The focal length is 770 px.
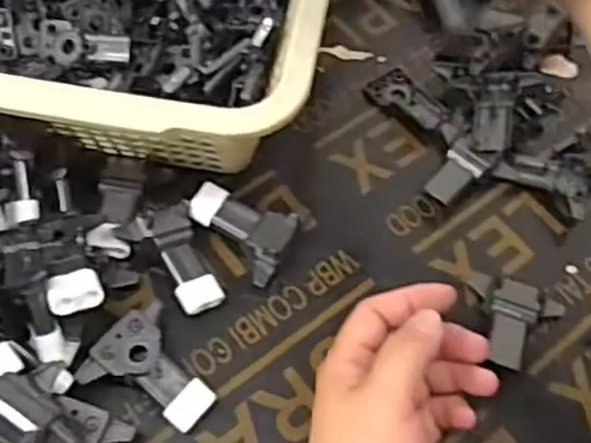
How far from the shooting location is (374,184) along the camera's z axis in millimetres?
504

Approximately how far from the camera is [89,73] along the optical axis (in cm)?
52.0

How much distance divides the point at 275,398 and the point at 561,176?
0.236 m

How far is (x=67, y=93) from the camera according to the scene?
1.343 ft

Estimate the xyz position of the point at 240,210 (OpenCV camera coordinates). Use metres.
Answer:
(-0.033, -0.007, 0.473)

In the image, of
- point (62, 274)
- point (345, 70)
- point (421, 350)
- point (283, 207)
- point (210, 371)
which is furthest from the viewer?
point (345, 70)

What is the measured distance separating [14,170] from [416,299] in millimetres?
231

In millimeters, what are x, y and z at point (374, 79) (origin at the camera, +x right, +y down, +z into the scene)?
(56, -101, 545)

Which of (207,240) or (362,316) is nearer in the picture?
(362,316)

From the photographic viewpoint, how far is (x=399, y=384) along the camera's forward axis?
13.71 inches

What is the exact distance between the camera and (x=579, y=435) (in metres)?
0.423

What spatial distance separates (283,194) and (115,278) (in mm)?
117

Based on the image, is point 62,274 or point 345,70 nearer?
point 62,274

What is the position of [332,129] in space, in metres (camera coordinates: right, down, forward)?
(0.025, -0.062, 0.522)

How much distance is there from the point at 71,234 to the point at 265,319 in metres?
0.119

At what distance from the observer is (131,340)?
0.420 meters

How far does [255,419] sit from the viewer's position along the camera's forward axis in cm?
42.5

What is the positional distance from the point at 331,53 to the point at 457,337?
0.834 feet

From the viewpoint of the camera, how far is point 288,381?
1.417ft

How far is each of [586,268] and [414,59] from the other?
7.54 inches

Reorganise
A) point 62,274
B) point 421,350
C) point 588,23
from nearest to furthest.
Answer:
point 588,23, point 421,350, point 62,274

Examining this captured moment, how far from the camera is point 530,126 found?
0.521m

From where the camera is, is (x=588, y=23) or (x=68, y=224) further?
(x=68, y=224)
